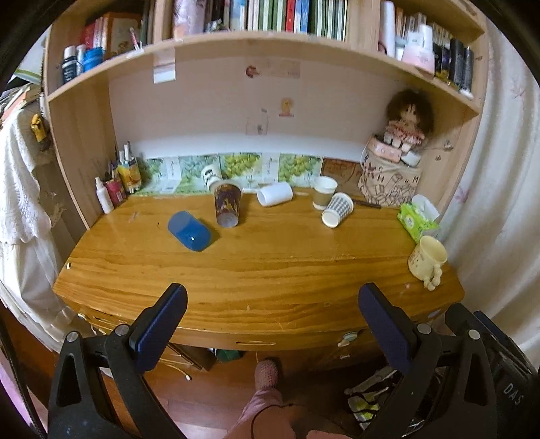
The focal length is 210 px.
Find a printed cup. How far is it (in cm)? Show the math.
Position in the image: (340, 206)
Edges: (329, 202), (344, 217)
Apparent size = sqrt((344 - 329)**2 + (217 - 202)**2) = 21 px
Actual size ~ 5.9 cm
Distance = focal length * actual size / apparent size = 210 * 5.9 / 21 = 59.0 cm
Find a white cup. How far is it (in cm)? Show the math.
Position in the image: (280, 192)
Edges: (257, 199), (292, 189)
Apparent size = sqrt((292 - 257)**2 + (199 - 189)**2) = 36 px
Actual size ~ 10.7 cm
Distance = focal length * actual size / apparent size = 210 * 10.7 / 36 = 62.4 cm
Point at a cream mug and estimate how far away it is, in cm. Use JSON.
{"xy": [426, 261], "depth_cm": 38.4}
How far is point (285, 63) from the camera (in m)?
0.485
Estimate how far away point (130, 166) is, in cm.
58.9
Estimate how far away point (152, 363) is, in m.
0.066
